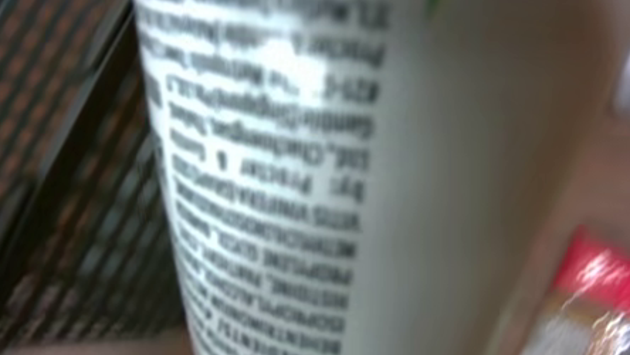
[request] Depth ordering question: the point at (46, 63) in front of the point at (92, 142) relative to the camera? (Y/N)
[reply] N
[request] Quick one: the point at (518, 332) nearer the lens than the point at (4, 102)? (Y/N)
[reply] Y
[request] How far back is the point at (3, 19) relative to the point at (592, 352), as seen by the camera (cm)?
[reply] 15.9 centimeters
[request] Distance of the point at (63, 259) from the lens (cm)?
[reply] 36.6 centimeters
